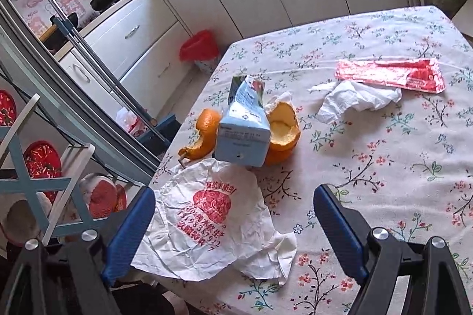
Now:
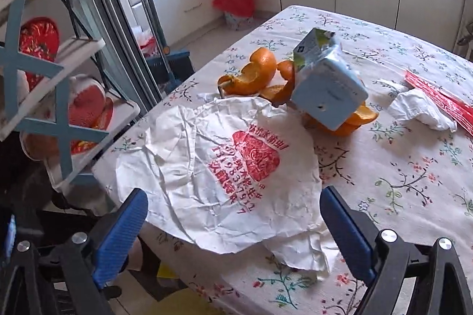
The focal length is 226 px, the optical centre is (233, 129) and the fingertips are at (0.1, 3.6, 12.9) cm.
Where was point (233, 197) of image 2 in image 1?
[201, 241]
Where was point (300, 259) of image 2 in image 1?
[264, 272]
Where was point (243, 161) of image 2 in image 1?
[203, 214]
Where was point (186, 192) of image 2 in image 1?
[167, 247]
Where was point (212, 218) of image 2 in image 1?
[188, 259]
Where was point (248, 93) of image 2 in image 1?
[204, 155]
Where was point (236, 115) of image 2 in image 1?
[192, 181]
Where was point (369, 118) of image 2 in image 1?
[290, 142]
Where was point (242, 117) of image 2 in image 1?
[197, 180]
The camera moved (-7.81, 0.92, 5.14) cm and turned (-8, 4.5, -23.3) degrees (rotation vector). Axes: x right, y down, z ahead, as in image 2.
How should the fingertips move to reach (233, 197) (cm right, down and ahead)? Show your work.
Match in image 1: (201, 241)
Lens distortion: too large to triangulate
Depth ≈ 14.6 cm
Right of the camera = (x − centre x) × depth ÷ focal length = (233 − 233) × 14.6 ÷ 226 = 0.0 cm
Down from the camera = (y − centre y) × depth ÷ focal length = (197 − 129) × 14.6 ÷ 226 = 4.4 cm
Offset = (right, down, depth) − fingertips = (0.0, 4.4, 14.6) − (0.1, 3.6, 12.9) = (-0.1, 0.8, 1.7) cm
Is that point where the fingertips would close? maybe
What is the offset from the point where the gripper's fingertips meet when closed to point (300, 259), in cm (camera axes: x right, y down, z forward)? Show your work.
Match in image 1: (264, 272)
Lens distortion: too large to triangulate
Depth ≈ 13.2 cm
Right of the camera ≈ 4.6 cm
Down from the camera ≈ 9.0 cm
Offset = (right, down, depth) − fingertips = (4.6, 9.0, 13.2) − (0.1, 3.6, 12.9) = (4.5, 5.4, 0.3) cm
Is that point where the fingertips would close? no
